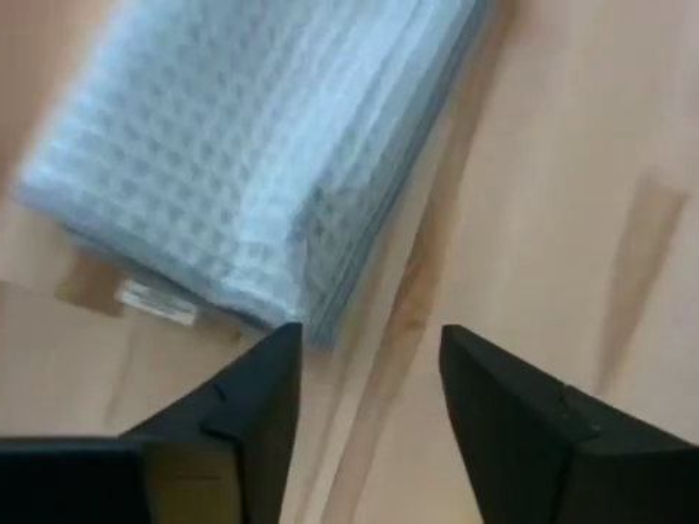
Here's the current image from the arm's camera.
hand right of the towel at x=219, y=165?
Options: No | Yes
Yes
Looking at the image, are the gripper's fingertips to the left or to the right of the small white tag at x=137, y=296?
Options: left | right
right
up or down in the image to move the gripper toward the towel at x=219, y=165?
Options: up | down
up
